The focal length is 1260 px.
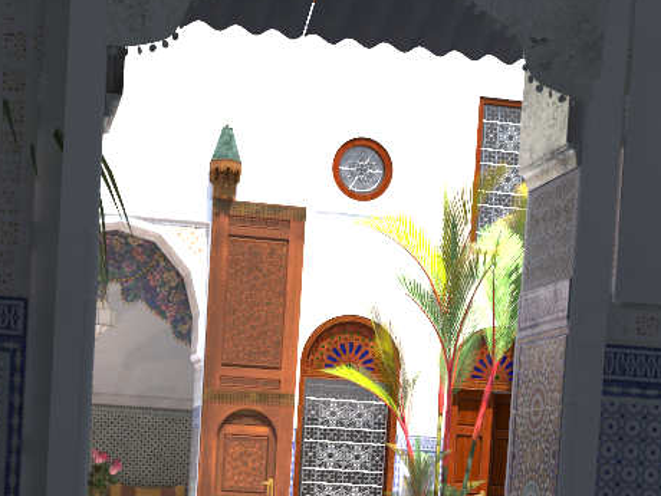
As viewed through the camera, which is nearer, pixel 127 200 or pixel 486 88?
pixel 127 200

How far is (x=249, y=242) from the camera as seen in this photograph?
784cm

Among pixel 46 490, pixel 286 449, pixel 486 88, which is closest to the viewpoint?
pixel 46 490

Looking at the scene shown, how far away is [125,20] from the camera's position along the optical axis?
2.81 m

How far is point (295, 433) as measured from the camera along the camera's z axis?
25.5ft

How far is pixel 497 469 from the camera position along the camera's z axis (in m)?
8.22

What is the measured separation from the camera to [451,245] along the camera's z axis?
7.04 m

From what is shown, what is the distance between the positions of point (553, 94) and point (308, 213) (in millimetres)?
4912

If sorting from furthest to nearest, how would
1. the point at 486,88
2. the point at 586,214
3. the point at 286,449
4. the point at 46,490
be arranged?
1. the point at 486,88
2. the point at 286,449
3. the point at 586,214
4. the point at 46,490

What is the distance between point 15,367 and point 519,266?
4710 millimetres

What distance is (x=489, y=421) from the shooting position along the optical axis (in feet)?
26.7

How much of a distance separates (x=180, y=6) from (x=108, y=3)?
0.15 meters

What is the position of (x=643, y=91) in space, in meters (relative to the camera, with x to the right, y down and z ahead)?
(0.77, -0.37, 3.43)

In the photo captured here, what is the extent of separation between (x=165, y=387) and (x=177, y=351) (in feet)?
0.98

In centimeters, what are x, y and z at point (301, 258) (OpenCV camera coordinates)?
(-18, 6, 790)

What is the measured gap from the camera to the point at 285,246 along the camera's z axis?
25.9 ft

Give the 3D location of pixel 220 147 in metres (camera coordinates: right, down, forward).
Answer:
(-0.66, -0.59, 7.87)

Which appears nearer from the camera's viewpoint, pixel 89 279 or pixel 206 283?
pixel 89 279

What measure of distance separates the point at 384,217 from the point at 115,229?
5.61 feet

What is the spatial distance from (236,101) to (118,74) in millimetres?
5105

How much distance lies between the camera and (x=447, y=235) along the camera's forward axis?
7.47 m

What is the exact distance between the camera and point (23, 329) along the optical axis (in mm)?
2918

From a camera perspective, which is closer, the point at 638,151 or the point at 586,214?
the point at 586,214
